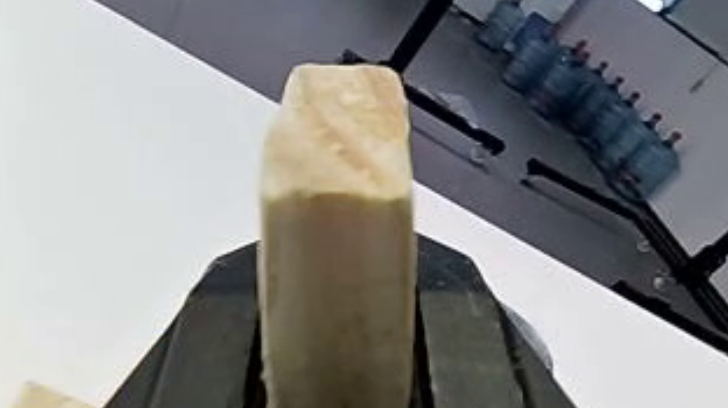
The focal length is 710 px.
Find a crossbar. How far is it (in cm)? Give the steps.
Pixel: (337, 213)
Opposite edges: (264, 382), (409, 382)
Span in pixels = 409 - 264 = 145 px
Actual span ≈ 1.3 cm
Depth = focal length × actual span / span in pixels = 710 × 1.3 / 145 = 6.4 cm
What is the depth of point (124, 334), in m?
0.244
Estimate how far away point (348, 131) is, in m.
0.067
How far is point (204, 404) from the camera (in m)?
0.063
